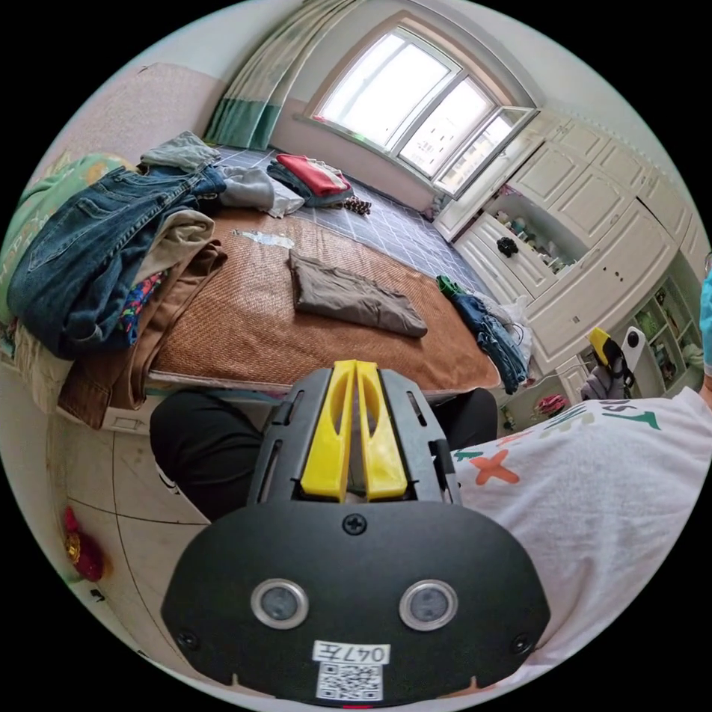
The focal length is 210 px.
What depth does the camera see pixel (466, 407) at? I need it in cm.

77.6 centimetres.

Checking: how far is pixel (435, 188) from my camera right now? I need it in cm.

244.9 centimetres.

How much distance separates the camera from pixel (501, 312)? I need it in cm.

152.1 centimetres.

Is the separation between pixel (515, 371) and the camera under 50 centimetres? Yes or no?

No.

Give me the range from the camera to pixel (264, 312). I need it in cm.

48.7 centimetres.

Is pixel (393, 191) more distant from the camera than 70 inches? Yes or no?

Yes.

